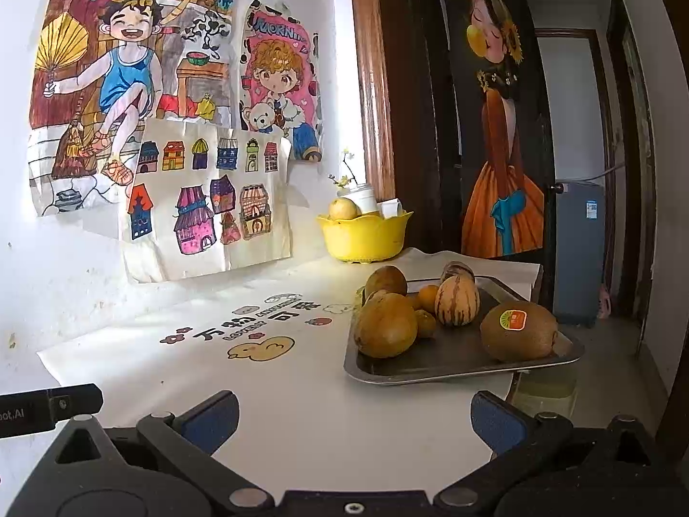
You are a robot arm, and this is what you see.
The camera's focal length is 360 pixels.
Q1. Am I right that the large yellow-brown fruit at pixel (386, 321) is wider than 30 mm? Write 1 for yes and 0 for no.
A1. 1

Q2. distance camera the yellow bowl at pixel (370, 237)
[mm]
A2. approximately 711 mm

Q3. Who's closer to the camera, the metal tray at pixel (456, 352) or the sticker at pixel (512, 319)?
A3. the sticker

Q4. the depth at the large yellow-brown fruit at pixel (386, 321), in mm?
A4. approximately 297 mm

